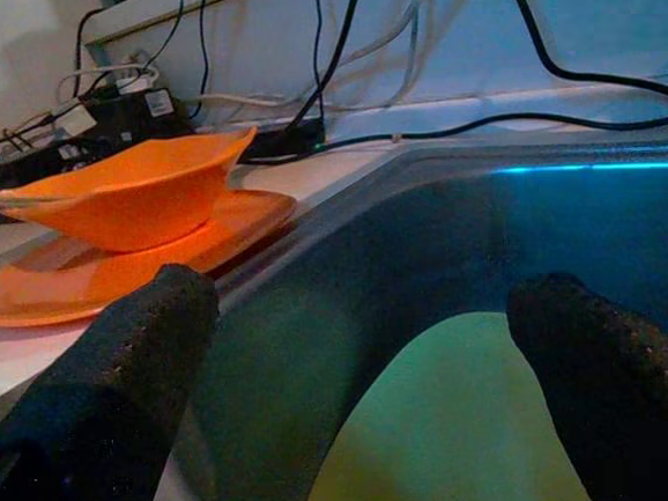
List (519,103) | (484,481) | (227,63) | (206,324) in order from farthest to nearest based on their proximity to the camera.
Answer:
(227,63) → (519,103) → (484,481) → (206,324)

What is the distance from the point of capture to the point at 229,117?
27.98 inches

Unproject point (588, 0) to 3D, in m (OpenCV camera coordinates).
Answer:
(0.214, -0.210, 0.385)

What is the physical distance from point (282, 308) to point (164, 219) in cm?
11.3

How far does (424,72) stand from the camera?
0.504m

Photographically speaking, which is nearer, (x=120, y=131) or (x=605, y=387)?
(x=605, y=387)

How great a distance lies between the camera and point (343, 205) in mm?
392

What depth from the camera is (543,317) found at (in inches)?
3.45

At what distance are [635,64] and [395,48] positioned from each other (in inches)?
9.01

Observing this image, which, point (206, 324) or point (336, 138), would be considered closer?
point (206, 324)

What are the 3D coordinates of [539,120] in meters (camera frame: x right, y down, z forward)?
(0.201, -0.127, 0.450)

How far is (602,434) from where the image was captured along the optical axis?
72 mm

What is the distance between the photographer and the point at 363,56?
519 millimetres

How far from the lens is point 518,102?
460mm

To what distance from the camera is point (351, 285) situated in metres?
0.368

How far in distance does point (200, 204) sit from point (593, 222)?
31.5 cm
